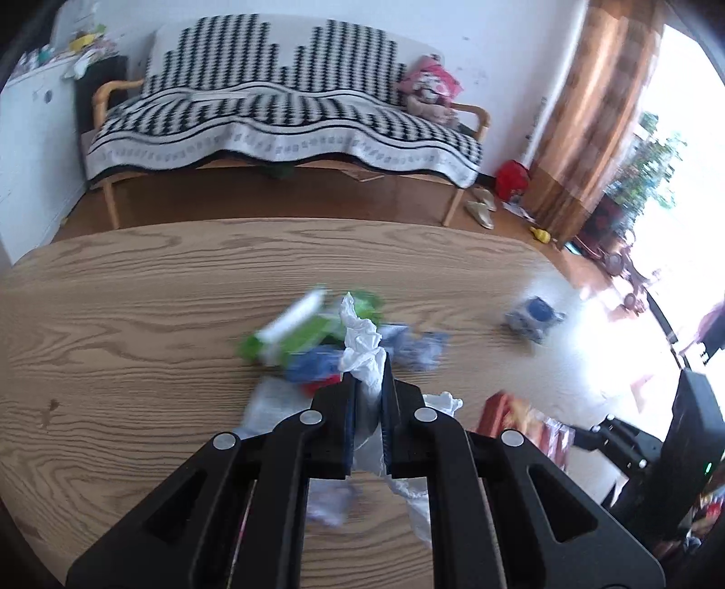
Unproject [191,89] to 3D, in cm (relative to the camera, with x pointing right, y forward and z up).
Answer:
(-81.2, 85.2, 97.2)

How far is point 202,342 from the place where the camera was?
0.239m

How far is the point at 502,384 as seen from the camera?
290mm

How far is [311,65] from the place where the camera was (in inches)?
39.86

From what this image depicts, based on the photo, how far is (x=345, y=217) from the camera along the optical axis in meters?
1.249

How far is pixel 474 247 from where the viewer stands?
1.563 ft

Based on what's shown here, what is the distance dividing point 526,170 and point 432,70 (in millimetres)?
1380

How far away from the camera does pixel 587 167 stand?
135.9 cm

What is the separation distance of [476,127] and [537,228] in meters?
1.111

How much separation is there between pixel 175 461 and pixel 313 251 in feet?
0.969

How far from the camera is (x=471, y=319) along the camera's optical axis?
35.0 cm

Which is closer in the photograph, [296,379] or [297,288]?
[296,379]

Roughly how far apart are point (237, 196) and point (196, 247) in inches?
40.44

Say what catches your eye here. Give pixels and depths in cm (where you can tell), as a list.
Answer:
- brown curtain [589,118]
- wooden table [136,295]: 24.5 cm
- black-and-white throw [281,118]: 77.4 cm
- crumpled white tissue [360,338]: 11.7 cm

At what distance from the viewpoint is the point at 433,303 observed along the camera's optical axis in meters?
0.352

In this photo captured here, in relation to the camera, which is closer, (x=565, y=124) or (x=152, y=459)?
(x=152, y=459)

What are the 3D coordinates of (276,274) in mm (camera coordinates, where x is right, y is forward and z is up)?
(-103, 320, 24)

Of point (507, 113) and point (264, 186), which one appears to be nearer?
point (264, 186)
